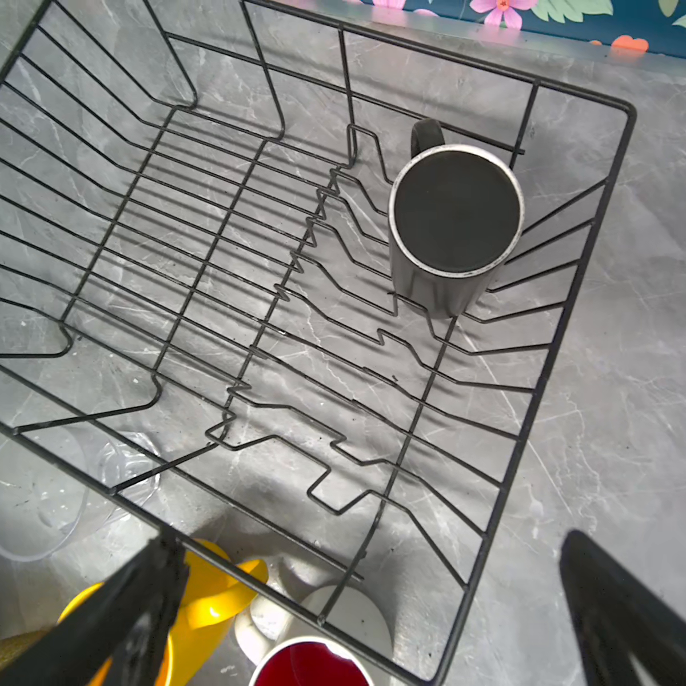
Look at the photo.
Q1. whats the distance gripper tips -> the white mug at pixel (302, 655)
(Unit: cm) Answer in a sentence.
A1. Right now, the white mug at pixel (302, 655) is 24.7 cm from the gripper tips.

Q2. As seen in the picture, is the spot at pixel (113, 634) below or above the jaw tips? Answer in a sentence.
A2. The spot at pixel (113, 634) appears below the jaw tips in the picture.

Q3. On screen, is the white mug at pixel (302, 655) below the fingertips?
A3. Yes.

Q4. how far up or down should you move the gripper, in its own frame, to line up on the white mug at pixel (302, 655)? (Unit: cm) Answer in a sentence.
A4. For the arm to point straight at the white mug at pixel (302, 655), its up/down shift in the end effector's frame is 22.8 cm down.

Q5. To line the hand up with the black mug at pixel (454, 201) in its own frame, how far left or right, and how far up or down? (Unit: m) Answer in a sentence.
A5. The alignment correction needed for the black mug at pixel (454, 201) in gripper coordinates is 0.054 m to the right and 0.049 m up.

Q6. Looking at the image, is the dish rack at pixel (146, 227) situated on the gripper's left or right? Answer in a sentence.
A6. With respect to the fingers, the dish rack at pixel (146, 227) is located on the left.

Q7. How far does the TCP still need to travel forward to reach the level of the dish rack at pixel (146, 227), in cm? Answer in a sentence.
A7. The approach depth from the fingertips to the dish rack at pixel (146, 227) is about 33.3 cm.

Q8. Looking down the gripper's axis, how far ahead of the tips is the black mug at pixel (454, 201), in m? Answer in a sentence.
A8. Measured along the approach axis, the fingertips are short of the black mug at pixel (454, 201) by 0.172 m.

